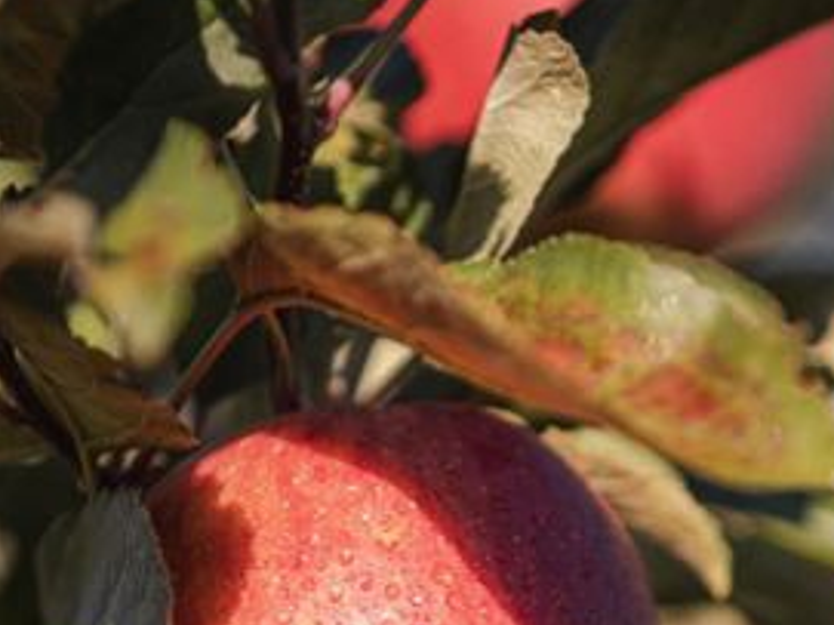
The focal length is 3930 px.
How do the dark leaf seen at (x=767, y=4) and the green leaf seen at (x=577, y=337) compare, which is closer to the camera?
the green leaf
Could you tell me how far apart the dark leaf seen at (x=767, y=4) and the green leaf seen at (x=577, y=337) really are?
~9.3 cm
